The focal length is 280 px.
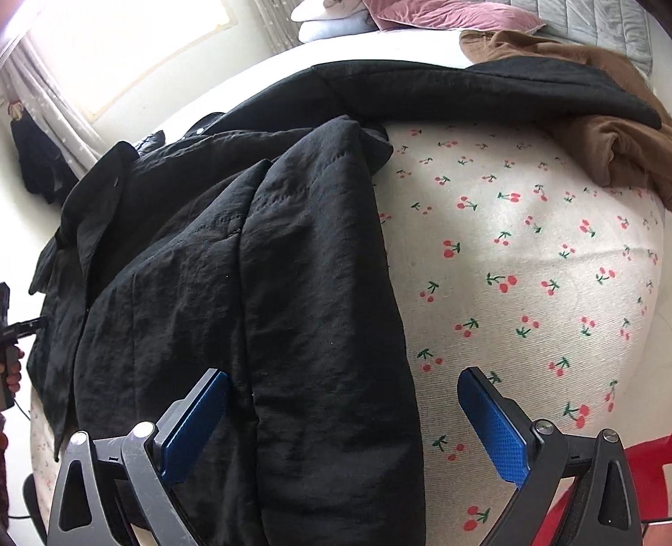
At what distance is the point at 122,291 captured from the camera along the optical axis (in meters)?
0.15

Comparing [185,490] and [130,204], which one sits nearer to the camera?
[185,490]

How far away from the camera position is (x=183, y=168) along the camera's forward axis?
0.22 m

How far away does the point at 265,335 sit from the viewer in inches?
3.91

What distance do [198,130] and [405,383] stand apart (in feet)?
1.56

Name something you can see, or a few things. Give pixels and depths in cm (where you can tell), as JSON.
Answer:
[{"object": "red chair", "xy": [647, 481]}, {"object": "brown garment", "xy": [620, 138]}, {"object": "sheet", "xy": [544, 268], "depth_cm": 12.3}]

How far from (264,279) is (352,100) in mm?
229

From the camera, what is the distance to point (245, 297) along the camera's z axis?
106 millimetres

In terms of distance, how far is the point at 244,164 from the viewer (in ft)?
0.71

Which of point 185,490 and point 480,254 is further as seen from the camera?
point 480,254

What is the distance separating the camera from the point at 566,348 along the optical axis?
0.10 meters

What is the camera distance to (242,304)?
0.347 ft

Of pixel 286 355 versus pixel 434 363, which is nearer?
pixel 286 355

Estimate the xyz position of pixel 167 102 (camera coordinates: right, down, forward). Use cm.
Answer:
(-141.7, -145.7, 165.9)

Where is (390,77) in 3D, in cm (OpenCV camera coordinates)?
(5.0, -19.1, 21.4)

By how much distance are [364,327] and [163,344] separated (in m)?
0.10

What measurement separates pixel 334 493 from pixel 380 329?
0.06 metres

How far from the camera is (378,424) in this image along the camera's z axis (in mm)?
76
